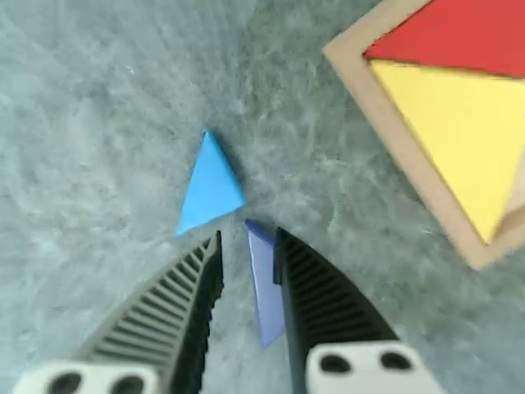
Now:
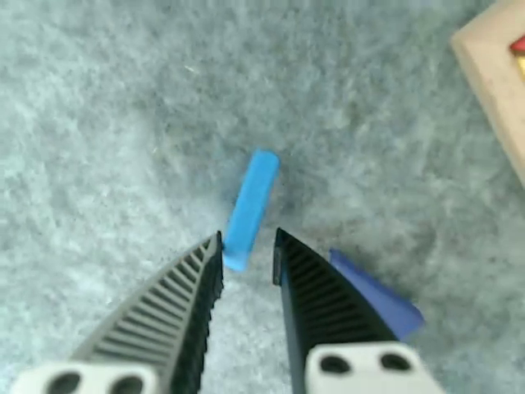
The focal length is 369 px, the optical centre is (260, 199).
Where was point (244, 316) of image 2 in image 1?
hidden
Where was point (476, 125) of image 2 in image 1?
[353, 115]
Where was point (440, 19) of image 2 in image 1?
[314, 32]
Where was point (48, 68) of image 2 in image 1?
[23, 68]
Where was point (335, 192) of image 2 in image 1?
[247, 169]
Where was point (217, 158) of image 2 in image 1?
[151, 139]
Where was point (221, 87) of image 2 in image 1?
[152, 82]
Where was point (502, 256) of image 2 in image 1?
[393, 228]
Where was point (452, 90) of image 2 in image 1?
[330, 87]
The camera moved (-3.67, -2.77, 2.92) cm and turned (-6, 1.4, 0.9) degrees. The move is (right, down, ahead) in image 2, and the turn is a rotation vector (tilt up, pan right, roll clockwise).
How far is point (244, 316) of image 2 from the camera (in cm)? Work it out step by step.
Match in image 1: hidden, so can't triangulate
Estimated depth ≈ 15.5 cm
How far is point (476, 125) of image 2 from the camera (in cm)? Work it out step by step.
Match in image 1: (353, 115)
Lens distortion: small
Corrected for the turn = (353, 115) rotated by (6, -1.4, -0.9) degrees = (344, 72)
Disparity in x = 344 - 476 = -132 px
Pixels from centre = 344 - 260 = 84 px
Depth = (focal length × move right - pixels from centre × move ahead) / disparity = (369 × (-3.67) - 84 × 2.92) / (-132) = (-1354.23 - 245.28) / (-132) = -1599.51 / (-132) = 12.1 cm
